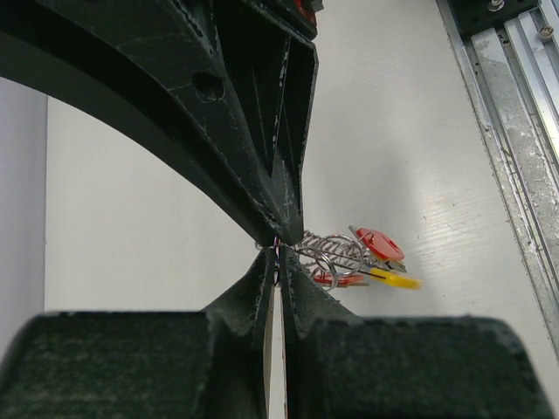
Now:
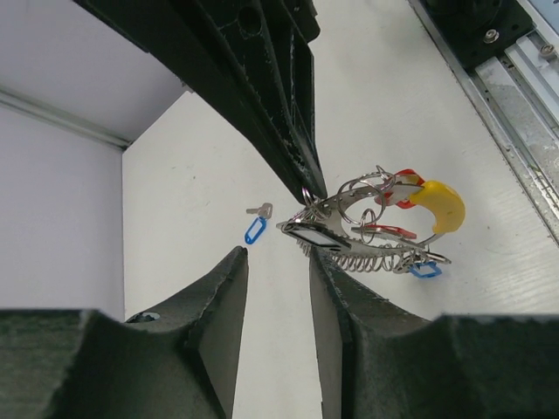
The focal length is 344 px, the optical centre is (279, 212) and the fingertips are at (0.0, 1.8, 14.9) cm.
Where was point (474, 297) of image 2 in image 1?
[428, 269]
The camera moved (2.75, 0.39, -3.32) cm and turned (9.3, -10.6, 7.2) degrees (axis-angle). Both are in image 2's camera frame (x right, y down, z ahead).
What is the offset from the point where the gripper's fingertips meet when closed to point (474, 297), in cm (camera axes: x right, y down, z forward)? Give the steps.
In image 1: (428, 269)
Lens distortion: small
Corrected for the turn = (428, 269) rotated by (-9.3, 10.6, -7.2) degrees = (530, 312)
Shift in x = 530 − 474 = 56 px
Pixels from centre = 530 − 279 = 251 px
Depth = (focal length × move right − pixels from centre × move ahead) ÷ shift = (344 × 2.75 − 251 × (-3.32)) ÷ 56 = (946 − (-833.32)) ÷ 56 = 1779.32 ÷ 56 = 31.8 cm
Right of the camera ≈ 18.3 cm
Down from the camera ≈ 7.9 cm
From the fingertips = (right, down, depth) − fingertips = (18.3, 7.9, 31.8) − (0.0, 1.8, 14.9) = (18.3, 6.1, 16.9) cm
Between the fingers? no
